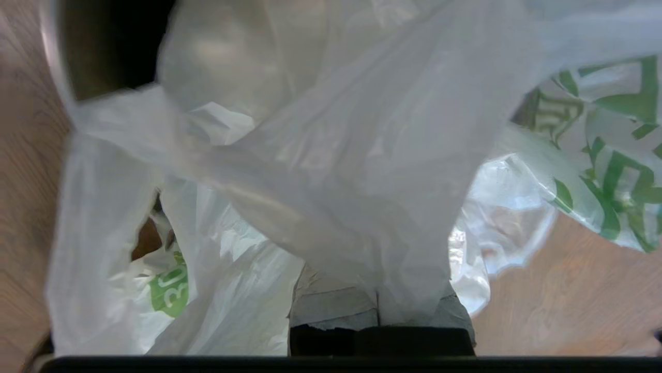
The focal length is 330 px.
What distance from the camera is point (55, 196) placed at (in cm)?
51.3

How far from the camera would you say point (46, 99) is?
1.406 feet

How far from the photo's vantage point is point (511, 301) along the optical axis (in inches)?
30.12

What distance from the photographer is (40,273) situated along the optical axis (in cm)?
60.8

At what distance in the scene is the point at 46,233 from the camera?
55.6 cm
